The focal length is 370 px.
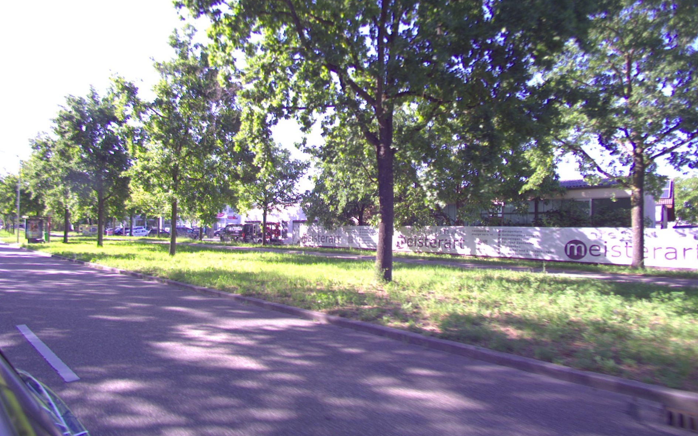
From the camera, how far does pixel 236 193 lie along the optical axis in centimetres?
1728

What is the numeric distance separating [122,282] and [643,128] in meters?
15.9

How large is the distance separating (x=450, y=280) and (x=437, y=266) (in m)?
3.30

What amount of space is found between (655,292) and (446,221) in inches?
672

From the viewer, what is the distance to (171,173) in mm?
16672

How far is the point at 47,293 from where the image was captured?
836 cm

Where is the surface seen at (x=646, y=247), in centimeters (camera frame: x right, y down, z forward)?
(1074, 104, 1350)

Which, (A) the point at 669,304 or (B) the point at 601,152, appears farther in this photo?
(B) the point at 601,152

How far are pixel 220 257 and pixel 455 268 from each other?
10934mm

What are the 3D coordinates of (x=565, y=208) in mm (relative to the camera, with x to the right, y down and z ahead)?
(12773, -523, 22002)

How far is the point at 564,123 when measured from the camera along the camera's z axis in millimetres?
10303

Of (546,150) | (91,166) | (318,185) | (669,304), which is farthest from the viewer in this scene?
(318,185)

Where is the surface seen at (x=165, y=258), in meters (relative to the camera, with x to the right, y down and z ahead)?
(-7.97, 1.73, 15.95)

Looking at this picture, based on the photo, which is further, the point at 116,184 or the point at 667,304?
the point at 116,184

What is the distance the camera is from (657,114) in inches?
450

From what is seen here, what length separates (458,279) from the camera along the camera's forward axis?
31.0ft

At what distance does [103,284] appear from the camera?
10.0 meters

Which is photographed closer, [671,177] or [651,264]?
[651,264]

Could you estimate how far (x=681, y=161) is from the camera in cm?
1352

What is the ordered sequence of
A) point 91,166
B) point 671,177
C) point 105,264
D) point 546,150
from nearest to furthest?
point 546,150 < point 105,264 < point 671,177 < point 91,166

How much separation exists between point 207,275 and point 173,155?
6.57 meters

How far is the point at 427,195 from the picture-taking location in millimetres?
8430

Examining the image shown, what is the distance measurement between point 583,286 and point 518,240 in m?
11.1
